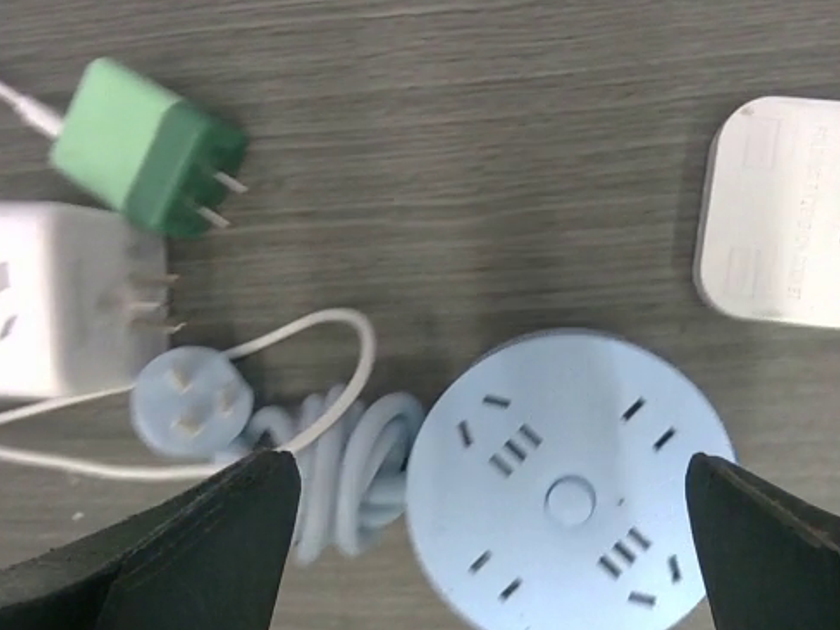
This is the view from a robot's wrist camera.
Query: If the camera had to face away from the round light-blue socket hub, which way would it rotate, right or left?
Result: left
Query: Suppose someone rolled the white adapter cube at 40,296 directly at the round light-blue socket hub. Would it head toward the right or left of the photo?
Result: right
